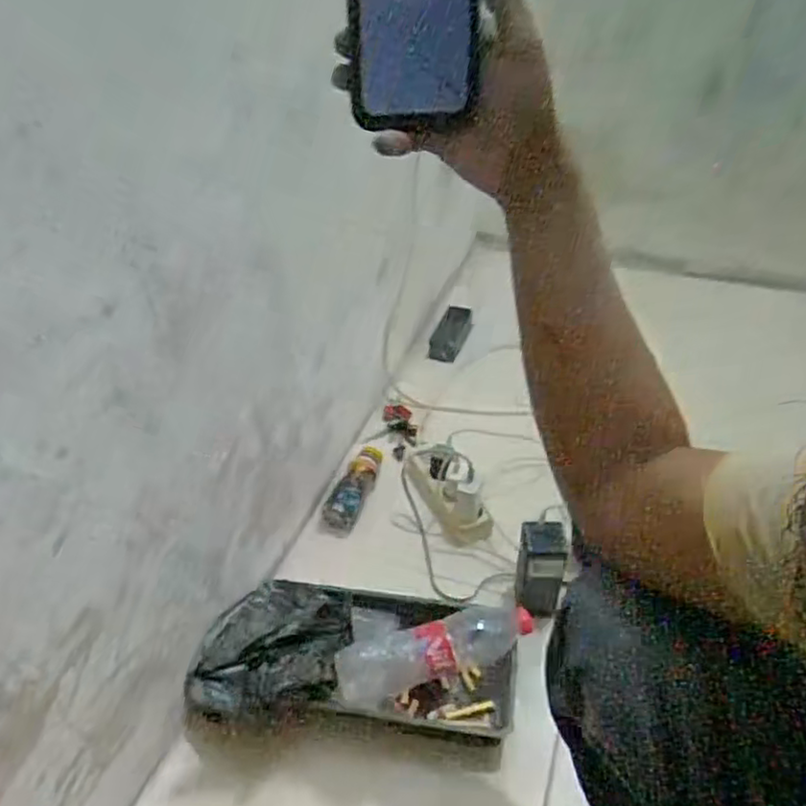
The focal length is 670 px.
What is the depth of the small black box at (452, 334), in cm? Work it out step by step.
Edge pixels: (465, 307), (436, 360)
Actual size ≈ 12.2 cm
Size in the image = sqrt((465 - 436)^2 + (360 - 307)^2) = 60 px
Depth = focal length * actual size / size in the image = 670 * 12.2 / 60 = 136.2 cm
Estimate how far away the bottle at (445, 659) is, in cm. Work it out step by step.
Edge pixels: (337, 683), (534, 623)
Actual size ≈ 23.3 cm
Size in the image = sqrt((534 - 337)^2 + (683 - 623)^2) = 206 px
Depth = focal length * actual size / size in the image = 670 * 23.3 / 206 = 75.8 cm
